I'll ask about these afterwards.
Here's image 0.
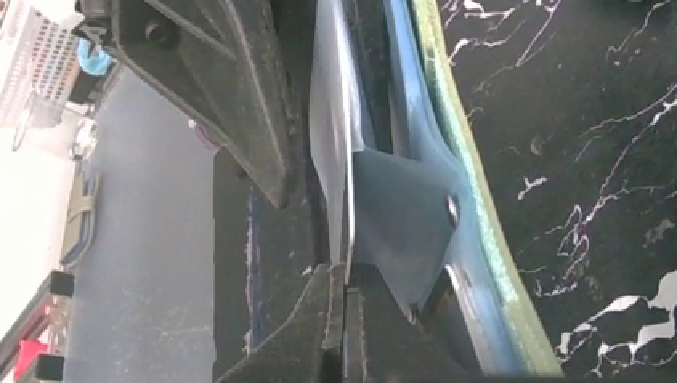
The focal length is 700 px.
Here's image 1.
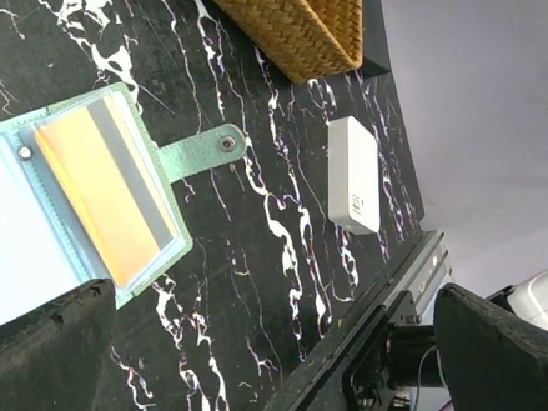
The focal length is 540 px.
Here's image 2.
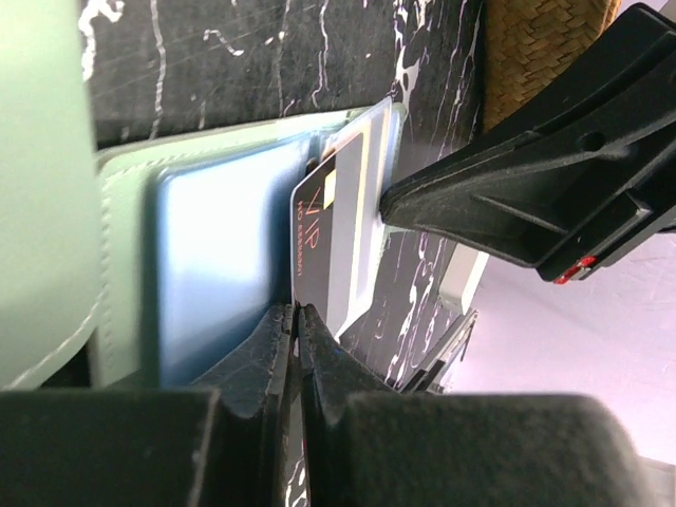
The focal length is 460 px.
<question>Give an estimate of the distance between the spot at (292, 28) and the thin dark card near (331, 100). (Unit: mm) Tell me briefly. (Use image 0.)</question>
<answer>Close to 33 mm.</answer>
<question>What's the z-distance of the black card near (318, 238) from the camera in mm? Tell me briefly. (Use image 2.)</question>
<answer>149 mm, roughly.</answer>
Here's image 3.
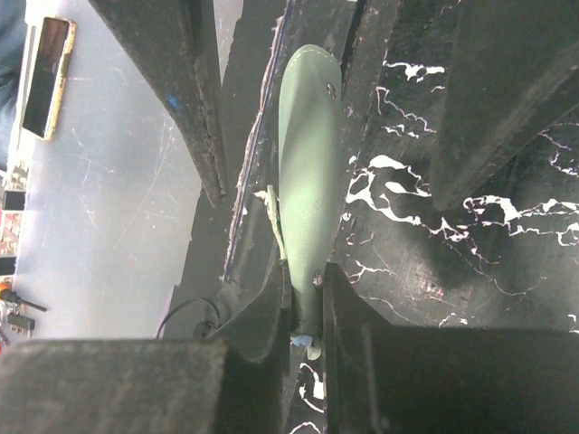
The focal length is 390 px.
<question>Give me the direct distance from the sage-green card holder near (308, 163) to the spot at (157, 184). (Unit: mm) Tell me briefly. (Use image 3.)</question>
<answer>331 mm</answer>
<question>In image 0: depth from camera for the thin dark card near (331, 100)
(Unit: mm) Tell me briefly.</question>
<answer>The thin dark card near (331, 100) sits about 162 mm away.</answer>
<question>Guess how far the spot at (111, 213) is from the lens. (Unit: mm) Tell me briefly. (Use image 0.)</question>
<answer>The camera is 823 mm from the spot at (111, 213).</answer>
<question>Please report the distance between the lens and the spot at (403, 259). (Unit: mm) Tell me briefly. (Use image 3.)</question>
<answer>Somewhere near 260 mm.</answer>
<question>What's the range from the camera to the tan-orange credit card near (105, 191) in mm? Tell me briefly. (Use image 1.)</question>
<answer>Roughly 270 mm from the viewpoint.</answer>
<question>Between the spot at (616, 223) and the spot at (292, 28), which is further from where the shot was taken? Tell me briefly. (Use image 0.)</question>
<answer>That's the spot at (616, 223).</answer>
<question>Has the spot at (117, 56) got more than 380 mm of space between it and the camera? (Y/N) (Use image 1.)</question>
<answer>N.</answer>
